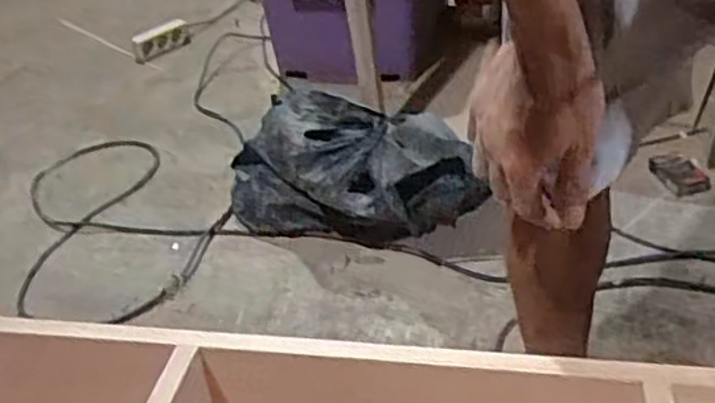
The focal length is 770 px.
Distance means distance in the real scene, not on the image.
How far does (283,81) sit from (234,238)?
58.2cm

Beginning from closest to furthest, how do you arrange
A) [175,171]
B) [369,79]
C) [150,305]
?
[150,305] < [369,79] < [175,171]

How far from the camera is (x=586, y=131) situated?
55.6 centimetres

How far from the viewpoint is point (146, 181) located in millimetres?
1511

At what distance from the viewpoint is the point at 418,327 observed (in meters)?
1.106

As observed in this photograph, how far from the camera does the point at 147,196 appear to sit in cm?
146.4

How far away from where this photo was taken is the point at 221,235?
4.284 ft

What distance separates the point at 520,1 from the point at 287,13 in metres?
1.283

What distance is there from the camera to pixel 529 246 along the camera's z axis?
2.326ft

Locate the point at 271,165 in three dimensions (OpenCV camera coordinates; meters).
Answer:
(-0.143, -0.059, 1.270)

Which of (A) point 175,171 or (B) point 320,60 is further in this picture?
(B) point 320,60

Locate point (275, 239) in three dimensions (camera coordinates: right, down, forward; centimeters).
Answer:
(-13.6, 6.3, 126.2)

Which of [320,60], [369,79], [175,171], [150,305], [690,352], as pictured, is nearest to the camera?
[690,352]

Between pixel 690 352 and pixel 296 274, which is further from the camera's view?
pixel 296 274

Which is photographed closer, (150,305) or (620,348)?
(620,348)

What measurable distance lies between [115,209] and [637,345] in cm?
93.9

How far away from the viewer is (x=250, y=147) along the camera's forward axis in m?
1.315

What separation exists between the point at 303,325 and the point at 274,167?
0.287 m

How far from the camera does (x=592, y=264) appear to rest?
28.96 inches

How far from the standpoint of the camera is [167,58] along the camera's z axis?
1949 mm

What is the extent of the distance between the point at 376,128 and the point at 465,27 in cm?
80.5

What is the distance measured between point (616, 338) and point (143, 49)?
1.394 metres

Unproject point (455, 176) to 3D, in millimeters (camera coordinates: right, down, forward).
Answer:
(137, -35, 1079)
